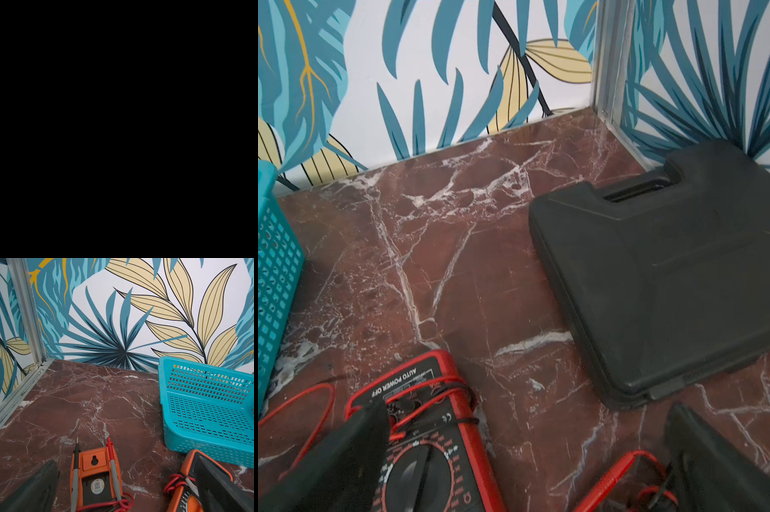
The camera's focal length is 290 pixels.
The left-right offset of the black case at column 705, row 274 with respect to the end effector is 140 mm right.
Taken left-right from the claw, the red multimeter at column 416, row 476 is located 71 mm left.
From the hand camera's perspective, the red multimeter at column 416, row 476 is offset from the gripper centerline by 121 mm down.
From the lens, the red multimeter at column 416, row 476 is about 191 mm away.
